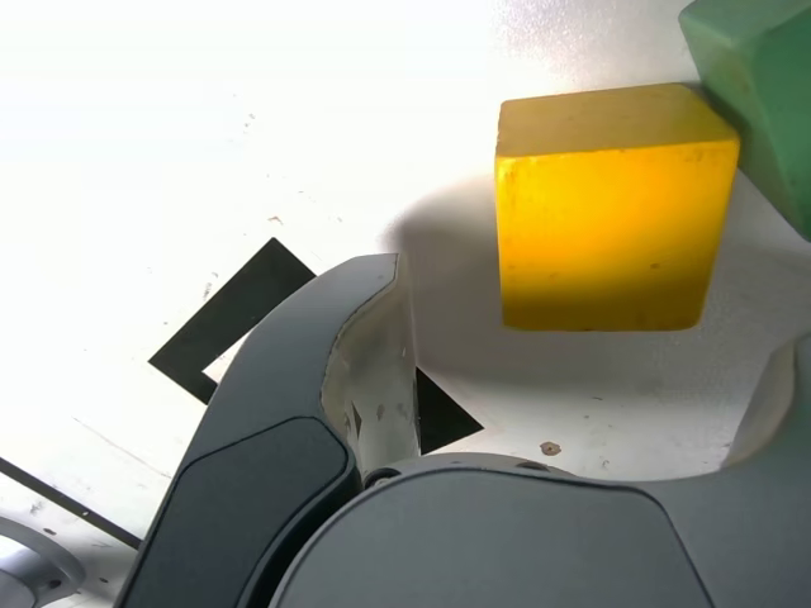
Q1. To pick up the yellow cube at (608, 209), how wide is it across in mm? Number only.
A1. 40

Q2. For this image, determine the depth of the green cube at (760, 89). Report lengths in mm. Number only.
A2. 75

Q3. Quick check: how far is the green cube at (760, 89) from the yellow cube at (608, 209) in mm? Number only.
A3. 28

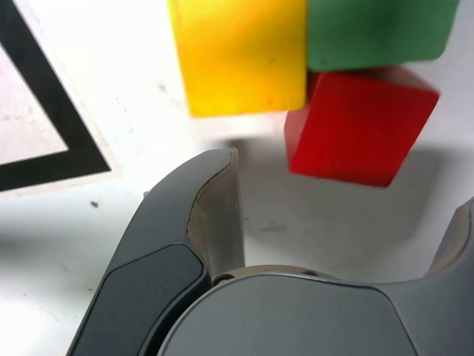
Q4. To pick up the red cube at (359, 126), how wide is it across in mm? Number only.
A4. 38

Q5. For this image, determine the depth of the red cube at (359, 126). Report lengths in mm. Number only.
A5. 97

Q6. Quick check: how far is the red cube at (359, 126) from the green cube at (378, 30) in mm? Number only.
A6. 29

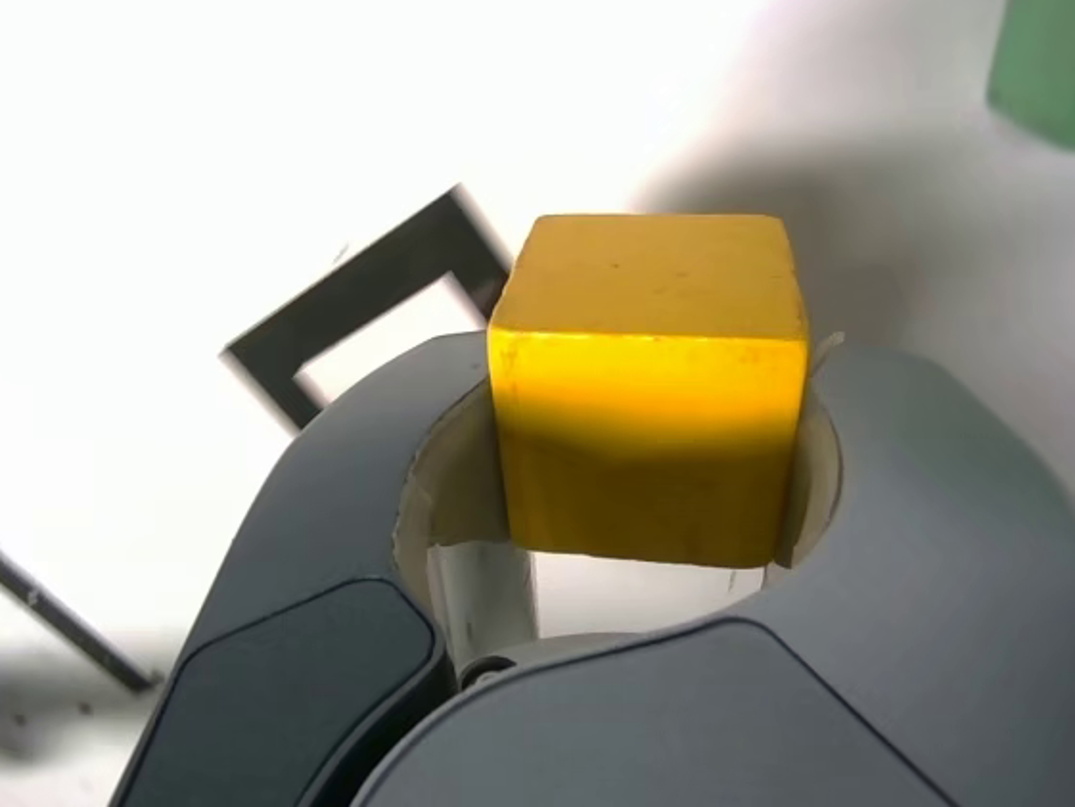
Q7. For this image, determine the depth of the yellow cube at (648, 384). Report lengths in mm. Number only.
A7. 93

